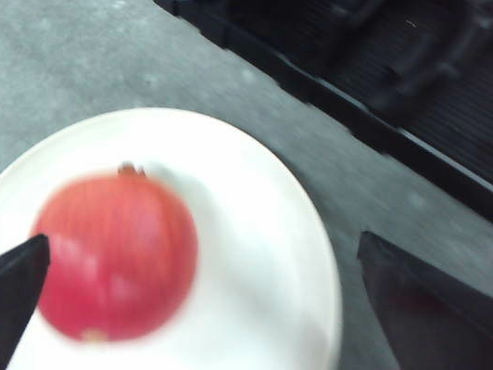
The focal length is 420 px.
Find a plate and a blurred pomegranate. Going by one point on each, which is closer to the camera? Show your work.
Plate: at (288, 232), depth ≈ 21.4 cm
Blurred pomegranate: at (117, 257), depth ≈ 16.4 cm
Compare the depths: 16.4 < 21.4
Closer to the camera: blurred pomegranate
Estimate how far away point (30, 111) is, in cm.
28.7
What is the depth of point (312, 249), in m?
0.20
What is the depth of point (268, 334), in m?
0.20
